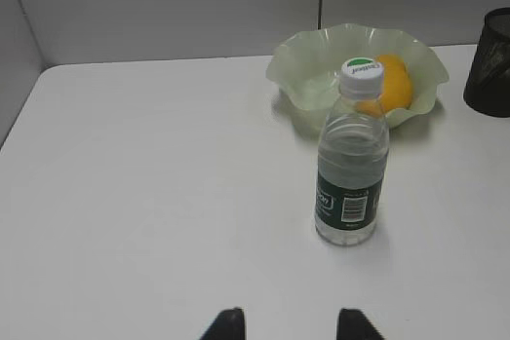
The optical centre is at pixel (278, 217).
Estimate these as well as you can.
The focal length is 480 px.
What are the camera-frame x, y, z coordinates of the bottle, in metres? The axes are x right, y down, z forward.
(0.059, -0.041, 0.381)
